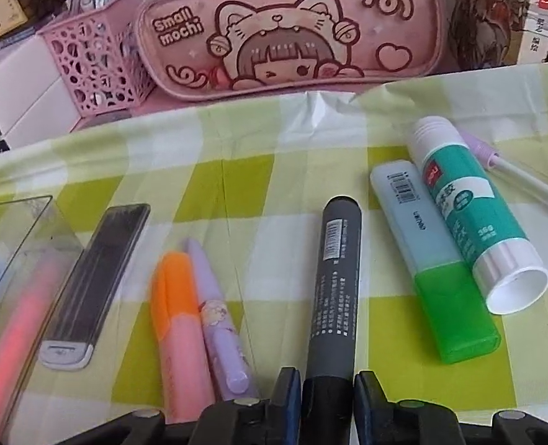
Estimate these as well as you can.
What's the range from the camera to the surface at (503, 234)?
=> It's 17.0 centimetres away.
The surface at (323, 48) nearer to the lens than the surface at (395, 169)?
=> No.
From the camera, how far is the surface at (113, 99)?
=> Maybe 40.1 centimetres.
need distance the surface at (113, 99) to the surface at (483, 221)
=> Approximately 34.2 centimetres.
